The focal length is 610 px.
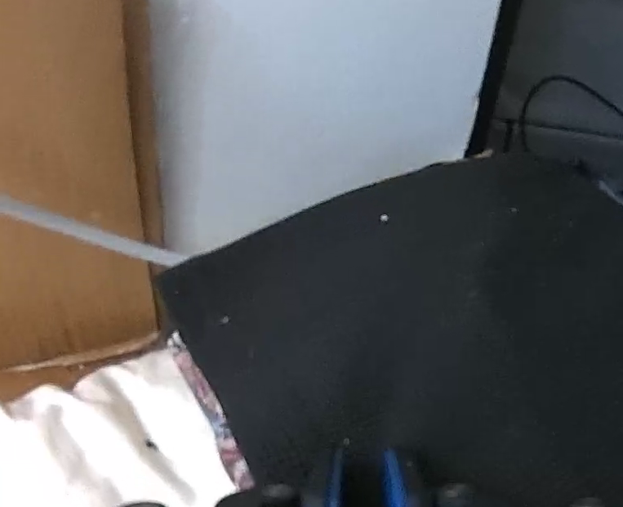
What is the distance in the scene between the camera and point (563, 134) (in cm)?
52.8

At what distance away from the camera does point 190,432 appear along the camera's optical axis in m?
0.252

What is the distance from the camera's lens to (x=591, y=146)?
53.2 centimetres

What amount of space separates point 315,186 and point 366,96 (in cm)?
5.5

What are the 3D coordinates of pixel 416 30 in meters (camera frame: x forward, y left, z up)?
(0.295, -0.052, 0.116)

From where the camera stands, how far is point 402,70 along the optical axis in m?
0.306

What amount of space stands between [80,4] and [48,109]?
4.4 centimetres

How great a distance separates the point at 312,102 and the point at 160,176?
0.270 ft

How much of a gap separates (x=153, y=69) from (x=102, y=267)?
99mm

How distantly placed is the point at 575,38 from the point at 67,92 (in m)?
0.451

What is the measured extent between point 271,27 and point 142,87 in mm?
66

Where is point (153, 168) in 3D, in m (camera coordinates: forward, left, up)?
(0.268, 0.072, 0.040)

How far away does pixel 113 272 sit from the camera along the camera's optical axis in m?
0.289

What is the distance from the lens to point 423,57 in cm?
30.6

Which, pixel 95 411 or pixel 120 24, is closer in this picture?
pixel 120 24

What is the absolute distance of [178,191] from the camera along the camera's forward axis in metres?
0.292

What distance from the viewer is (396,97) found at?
31.3cm

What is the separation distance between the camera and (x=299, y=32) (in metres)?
0.272

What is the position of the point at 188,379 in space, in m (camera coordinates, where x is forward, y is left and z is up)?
(0.275, 0.058, -0.058)
